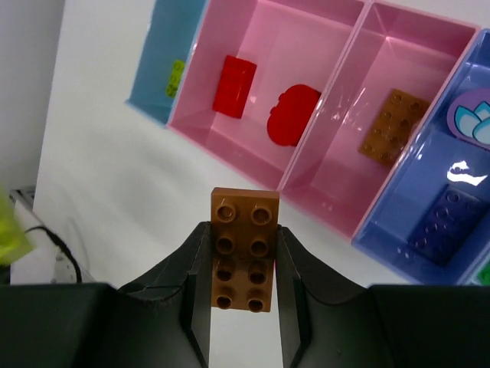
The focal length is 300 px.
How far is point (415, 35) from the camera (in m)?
0.242
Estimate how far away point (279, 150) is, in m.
0.337
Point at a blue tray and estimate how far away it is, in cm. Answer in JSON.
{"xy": [441, 161], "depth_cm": 25.8}
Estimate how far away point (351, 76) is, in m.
0.255
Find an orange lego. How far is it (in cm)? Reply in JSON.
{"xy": [243, 215], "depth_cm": 14.0}
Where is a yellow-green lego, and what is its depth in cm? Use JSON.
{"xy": [14, 244], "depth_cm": 18.3}
